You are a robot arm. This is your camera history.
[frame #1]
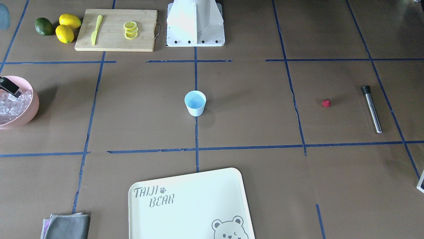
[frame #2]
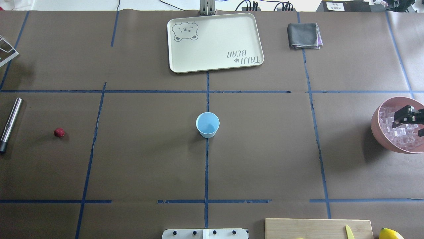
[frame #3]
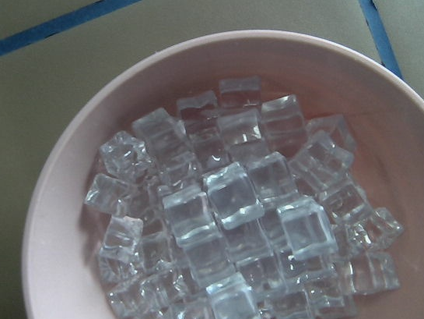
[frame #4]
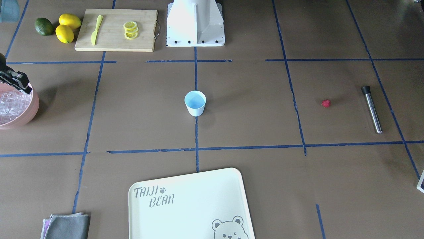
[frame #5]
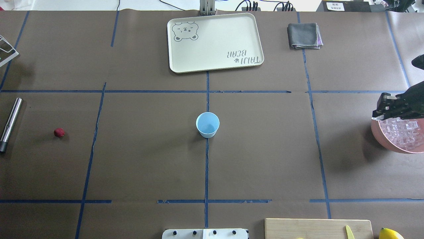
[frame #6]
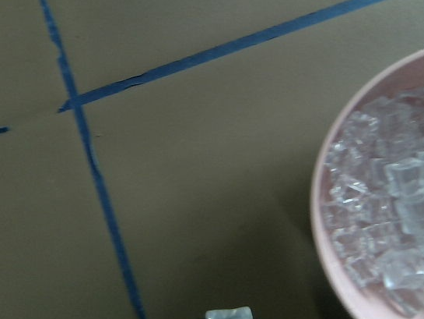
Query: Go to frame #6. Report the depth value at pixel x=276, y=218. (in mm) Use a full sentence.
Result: Measured from the camera, pixel x=276, y=218 is 321 mm away.
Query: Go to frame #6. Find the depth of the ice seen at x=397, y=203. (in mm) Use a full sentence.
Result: From the lens, the ice seen at x=397, y=203 is about 260 mm away.
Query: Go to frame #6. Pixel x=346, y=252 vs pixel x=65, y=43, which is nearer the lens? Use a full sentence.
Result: In the comparison between pixel x=346, y=252 and pixel x=65, y=43, the closer to the camera is pixel x=346, y=252.
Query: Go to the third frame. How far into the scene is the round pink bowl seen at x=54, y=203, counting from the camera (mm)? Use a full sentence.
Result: The round pink bowl seen at x=54, y=203 lies at roughly 165 mm from the camera.
